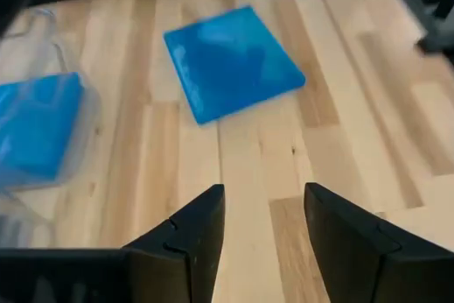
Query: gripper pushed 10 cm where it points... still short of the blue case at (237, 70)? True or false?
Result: True.
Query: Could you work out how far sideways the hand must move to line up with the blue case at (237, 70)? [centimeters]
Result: It's 1.6 cm left.
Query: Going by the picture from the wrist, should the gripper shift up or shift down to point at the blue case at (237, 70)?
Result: Up, as the camera sees it.
